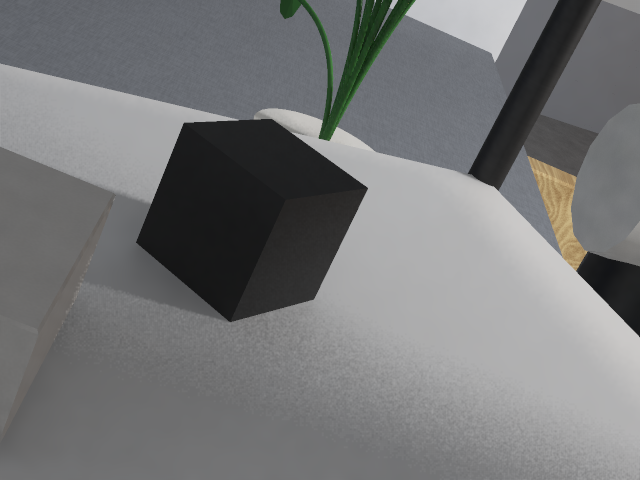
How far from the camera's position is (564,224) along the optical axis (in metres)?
1.744

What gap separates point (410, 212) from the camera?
0.520 meters

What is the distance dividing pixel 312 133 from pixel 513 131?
0.796 feet

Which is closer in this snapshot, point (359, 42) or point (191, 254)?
point (191, 254)

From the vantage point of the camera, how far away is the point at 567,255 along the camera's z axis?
1.765m

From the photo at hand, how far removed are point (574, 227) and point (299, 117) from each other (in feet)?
0.718

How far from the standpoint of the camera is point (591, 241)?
0.702 m

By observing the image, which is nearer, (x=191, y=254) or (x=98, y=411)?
(x=98, y=411)

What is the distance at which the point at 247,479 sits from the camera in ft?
0.986

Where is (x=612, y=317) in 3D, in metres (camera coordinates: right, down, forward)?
(0.131, 0.035, 0.511)

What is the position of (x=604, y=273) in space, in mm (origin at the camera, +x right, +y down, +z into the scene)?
(179, 21, 713)

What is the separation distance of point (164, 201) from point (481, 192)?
0.249 meters

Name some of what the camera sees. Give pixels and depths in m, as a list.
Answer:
- block (249, 215): 0.358 m

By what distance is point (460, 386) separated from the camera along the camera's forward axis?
39.5 cm

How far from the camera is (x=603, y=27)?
4347 millimetres

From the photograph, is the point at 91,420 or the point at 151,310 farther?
the point at 151,310

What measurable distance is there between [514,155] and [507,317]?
15.7 cm

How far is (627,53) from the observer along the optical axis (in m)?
4.439
